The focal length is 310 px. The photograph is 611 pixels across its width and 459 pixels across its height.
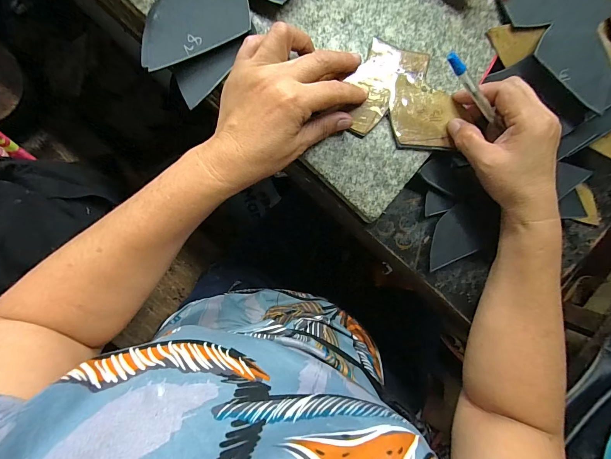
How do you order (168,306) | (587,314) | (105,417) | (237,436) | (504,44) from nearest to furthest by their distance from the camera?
(105,417)
(237,436)
(504,44)
(168,306)
(587,314)

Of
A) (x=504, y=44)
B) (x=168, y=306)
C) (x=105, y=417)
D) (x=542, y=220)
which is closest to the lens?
(x=105, y=417)

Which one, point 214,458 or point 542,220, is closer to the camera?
point 214,458

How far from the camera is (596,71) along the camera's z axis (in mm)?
283

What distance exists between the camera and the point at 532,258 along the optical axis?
10.46 inches

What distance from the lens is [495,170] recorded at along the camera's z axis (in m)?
0.261

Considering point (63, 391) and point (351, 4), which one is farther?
point (351, 4)

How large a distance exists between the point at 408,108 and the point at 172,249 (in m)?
0.248

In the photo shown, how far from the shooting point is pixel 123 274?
24.7 cm

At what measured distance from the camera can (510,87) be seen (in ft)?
0.834

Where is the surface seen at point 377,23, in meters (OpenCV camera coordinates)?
(0.066, -0.188, 0.283)

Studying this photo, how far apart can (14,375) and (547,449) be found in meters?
0.402

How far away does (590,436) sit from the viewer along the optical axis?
18.64 inches

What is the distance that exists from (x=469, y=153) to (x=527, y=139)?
0.138ft

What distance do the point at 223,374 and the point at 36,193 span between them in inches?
14.33

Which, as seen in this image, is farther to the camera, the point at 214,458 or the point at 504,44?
the point at 504,44

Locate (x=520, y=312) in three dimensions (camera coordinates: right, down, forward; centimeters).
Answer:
(19.4, 7.5, 27.5)

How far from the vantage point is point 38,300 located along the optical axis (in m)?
0.231

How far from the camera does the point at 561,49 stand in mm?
285

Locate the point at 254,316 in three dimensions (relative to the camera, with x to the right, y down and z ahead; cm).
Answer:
(-6.0, 10.3, 36.2)

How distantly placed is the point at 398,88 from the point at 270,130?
0.448 ft

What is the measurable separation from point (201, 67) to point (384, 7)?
176 mm

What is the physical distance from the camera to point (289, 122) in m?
0.232
